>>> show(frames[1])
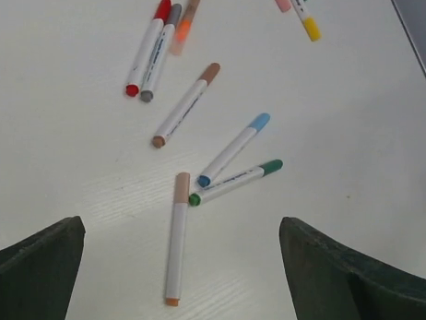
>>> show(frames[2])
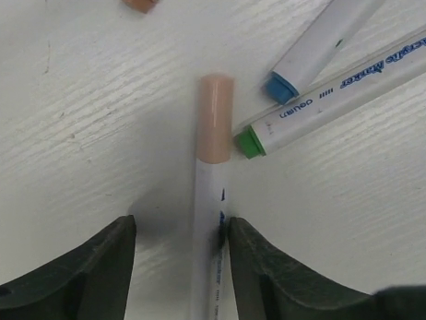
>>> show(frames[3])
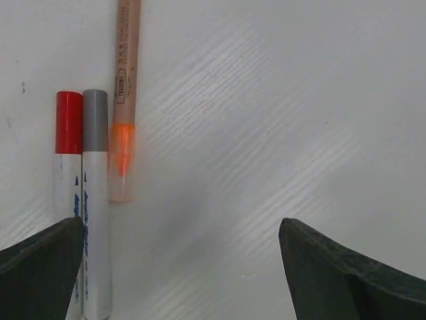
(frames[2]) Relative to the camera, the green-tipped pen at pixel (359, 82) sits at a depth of 0.129 m.
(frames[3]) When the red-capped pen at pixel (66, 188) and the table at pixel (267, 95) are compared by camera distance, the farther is the table.
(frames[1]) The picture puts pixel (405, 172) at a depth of 0.533 m.
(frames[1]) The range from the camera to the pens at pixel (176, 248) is 0.327 m.
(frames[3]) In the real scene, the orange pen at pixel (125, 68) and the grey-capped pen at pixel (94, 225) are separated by 0.079 m, point to point.
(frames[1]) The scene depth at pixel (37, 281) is 0.103 m.
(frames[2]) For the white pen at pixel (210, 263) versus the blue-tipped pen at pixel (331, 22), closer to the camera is the blue-tipped pen.
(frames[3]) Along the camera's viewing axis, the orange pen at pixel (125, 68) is 0.179 m out.
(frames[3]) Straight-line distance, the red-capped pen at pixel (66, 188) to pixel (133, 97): 0.056 m.
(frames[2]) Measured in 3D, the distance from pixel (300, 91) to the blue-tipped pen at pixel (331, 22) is 0.024 m.
